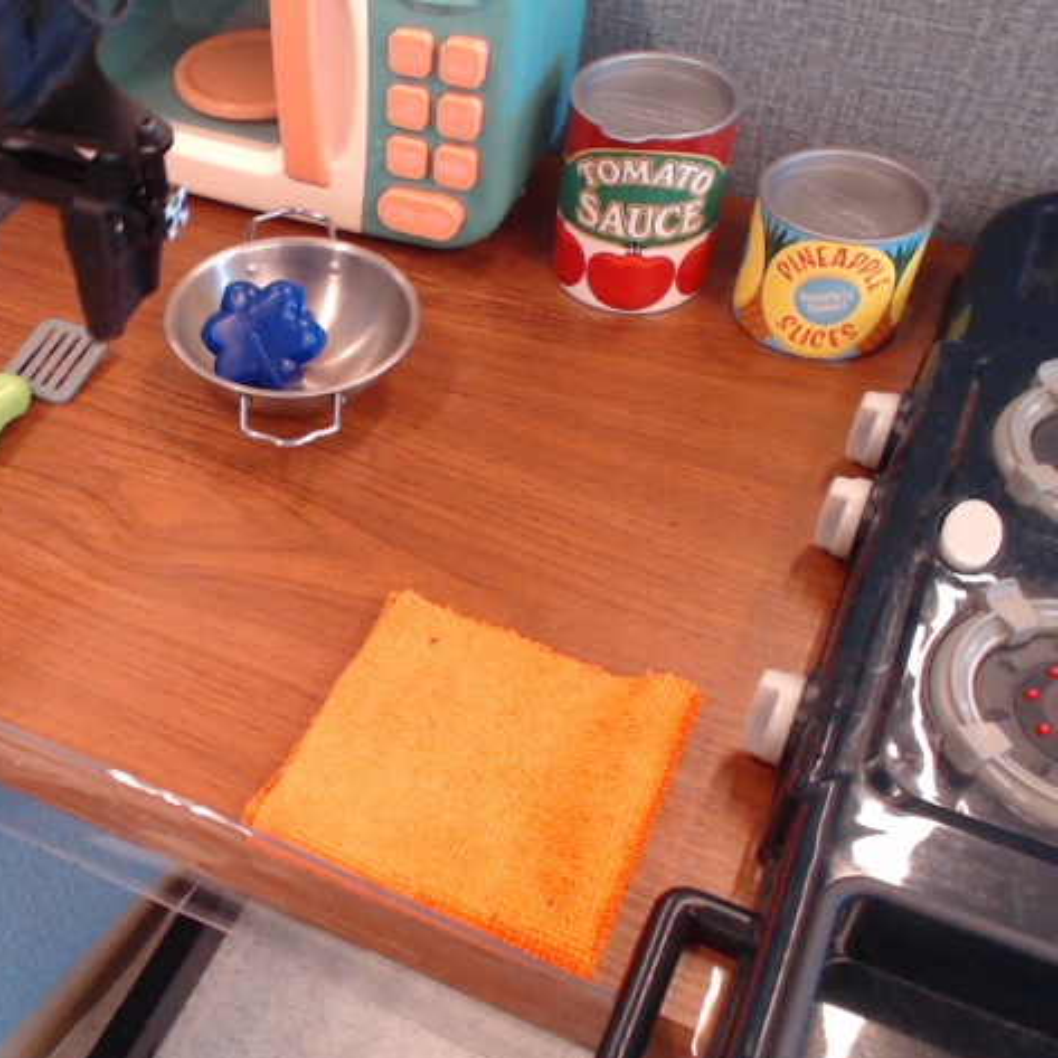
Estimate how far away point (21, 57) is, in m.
0.326
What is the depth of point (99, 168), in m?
0.339
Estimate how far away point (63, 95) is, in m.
0.340
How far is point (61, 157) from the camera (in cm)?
35.3
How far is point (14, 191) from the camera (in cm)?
35.8
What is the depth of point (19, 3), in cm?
31.8
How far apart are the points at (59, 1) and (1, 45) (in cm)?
2.5
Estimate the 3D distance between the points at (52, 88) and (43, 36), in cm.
1.4
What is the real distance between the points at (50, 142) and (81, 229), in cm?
2.3
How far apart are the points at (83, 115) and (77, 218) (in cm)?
2.5
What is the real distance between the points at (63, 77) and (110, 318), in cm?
6.3
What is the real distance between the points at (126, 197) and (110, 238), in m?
0.011
